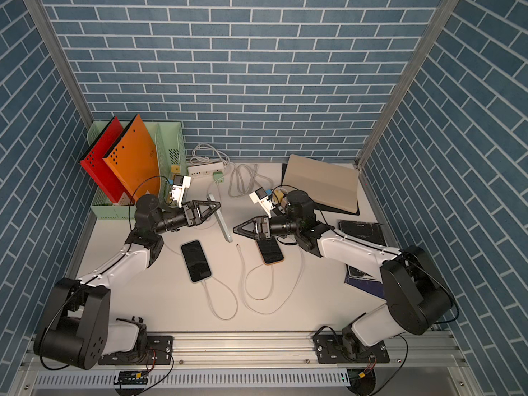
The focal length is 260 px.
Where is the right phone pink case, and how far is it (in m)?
(269, 248), 0.943 m
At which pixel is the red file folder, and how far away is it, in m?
(93, 160), 0.844 m
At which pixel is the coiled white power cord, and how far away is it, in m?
(242, 179), 1.178 m
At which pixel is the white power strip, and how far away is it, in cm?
(207, 171), 115.9 cm
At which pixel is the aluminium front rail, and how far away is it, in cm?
(405, 348), 68.8 cm
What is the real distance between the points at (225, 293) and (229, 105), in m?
0.69
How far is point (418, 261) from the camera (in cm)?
47.4
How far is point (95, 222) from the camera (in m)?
1.03
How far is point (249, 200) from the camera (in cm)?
76.8
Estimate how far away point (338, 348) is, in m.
0.75
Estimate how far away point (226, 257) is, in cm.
93.2
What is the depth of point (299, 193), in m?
0.71
